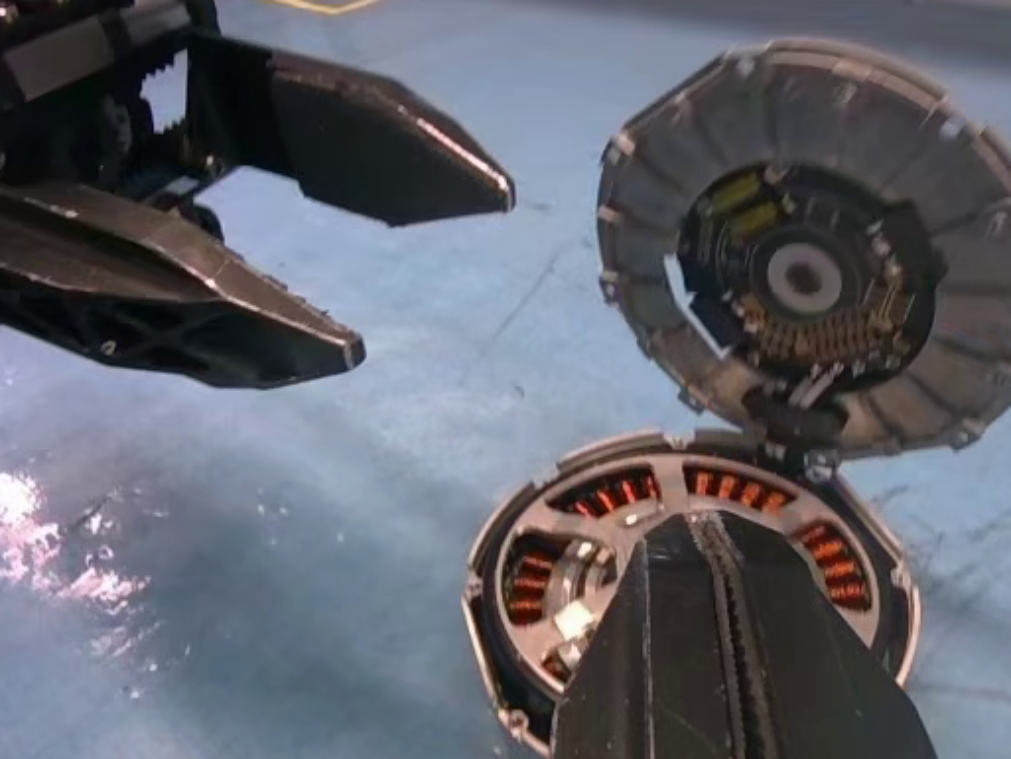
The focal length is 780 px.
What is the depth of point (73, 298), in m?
0.124
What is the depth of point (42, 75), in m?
0.138
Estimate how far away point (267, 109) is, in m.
0.166
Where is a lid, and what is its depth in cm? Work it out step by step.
Pixel: (830, 261)
Edges: (667, 94), (991, 419)
Apparent span = sqrt((991 - 667)^2 + (419 - 94)^2) = 459 px
Real span: about 8.8 cm
Distance from the camera = focal length * real span / apparent span = 780 * 8.8 / 459 = 15.0 cm
